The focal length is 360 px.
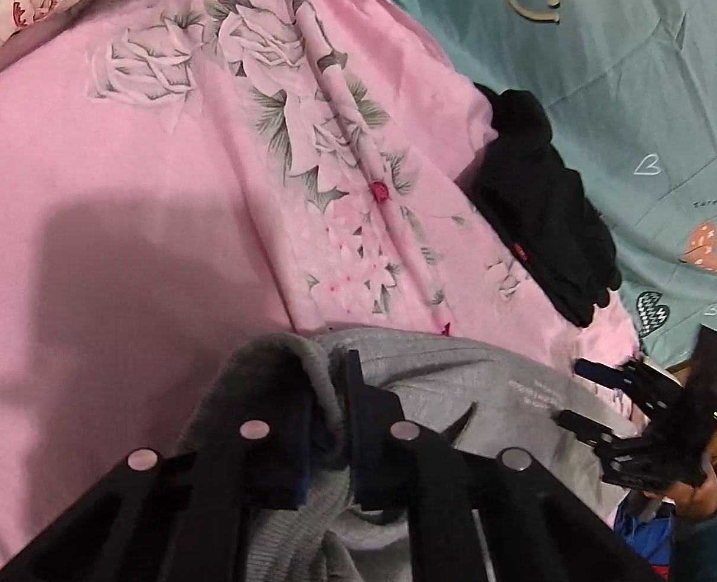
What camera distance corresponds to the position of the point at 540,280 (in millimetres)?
312

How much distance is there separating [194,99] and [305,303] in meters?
0.113

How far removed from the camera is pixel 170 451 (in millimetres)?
105

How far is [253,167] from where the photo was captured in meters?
0.159

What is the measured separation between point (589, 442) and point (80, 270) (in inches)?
13.04

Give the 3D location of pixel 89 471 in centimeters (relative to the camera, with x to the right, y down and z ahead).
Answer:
(-8.5, 6.1, 8.3)

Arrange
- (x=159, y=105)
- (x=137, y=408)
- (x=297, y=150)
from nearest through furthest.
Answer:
(x=137, y=408) → (x=159, y=105) → (x=297, y=150)

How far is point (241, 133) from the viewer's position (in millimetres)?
159

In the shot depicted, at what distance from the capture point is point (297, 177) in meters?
0.176

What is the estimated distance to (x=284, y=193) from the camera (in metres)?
0.168

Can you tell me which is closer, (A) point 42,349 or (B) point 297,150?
(A) point 42,349

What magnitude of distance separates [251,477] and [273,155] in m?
0.150

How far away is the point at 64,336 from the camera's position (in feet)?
0.297

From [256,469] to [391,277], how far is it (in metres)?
0.145

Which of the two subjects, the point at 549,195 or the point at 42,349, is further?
the point at 549,195

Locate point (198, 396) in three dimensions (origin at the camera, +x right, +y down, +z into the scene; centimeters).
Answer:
(-5.7, 3.9, 11.8)

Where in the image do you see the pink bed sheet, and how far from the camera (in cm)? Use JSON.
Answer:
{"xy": [31, 247], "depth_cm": 8.7}

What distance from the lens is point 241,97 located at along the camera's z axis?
0.538 feet
